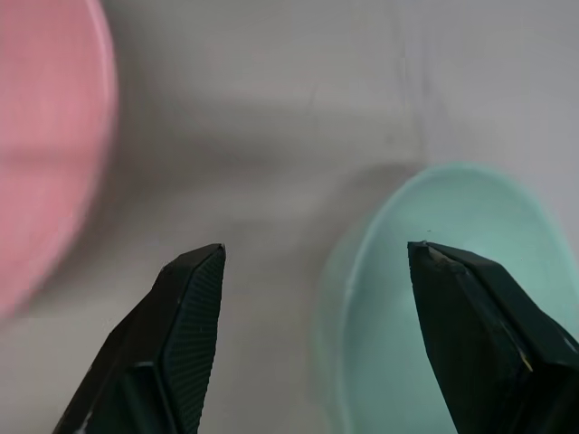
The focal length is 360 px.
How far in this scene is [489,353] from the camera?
0.206 ft

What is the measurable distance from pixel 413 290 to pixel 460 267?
0.03 m

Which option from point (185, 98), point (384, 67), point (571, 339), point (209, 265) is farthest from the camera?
point (384, 67)

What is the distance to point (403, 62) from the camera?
0.672 ft

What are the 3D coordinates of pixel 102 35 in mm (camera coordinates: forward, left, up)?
(109, 56, 56)

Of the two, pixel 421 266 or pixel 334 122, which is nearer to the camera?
pixel 421 266

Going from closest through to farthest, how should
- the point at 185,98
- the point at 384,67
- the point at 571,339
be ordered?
the point at 571,339 → the point at 185,98 → the point at 384,67

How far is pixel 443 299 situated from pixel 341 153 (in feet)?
0.37

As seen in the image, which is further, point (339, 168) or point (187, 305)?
point (339, 168)

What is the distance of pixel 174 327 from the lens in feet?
0.21

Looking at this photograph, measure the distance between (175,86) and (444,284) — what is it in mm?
121

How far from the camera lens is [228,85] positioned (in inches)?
6.18

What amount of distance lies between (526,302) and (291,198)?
10.9 centimetres

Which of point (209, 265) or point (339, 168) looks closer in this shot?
point (209, 265)

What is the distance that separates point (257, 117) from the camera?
16.2cm

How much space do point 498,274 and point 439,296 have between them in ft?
0.05

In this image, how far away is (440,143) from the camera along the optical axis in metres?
0.21

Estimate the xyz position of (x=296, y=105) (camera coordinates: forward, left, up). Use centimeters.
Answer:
(17.3, -0.6, 5.4)

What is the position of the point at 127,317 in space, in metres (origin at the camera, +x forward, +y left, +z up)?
(0.066, 0.029, -0.019)

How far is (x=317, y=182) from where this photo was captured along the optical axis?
0.564 ft

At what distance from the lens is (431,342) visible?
8.8 centimetres

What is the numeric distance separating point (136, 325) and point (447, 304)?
0.209 ft

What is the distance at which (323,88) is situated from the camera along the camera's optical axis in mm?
182
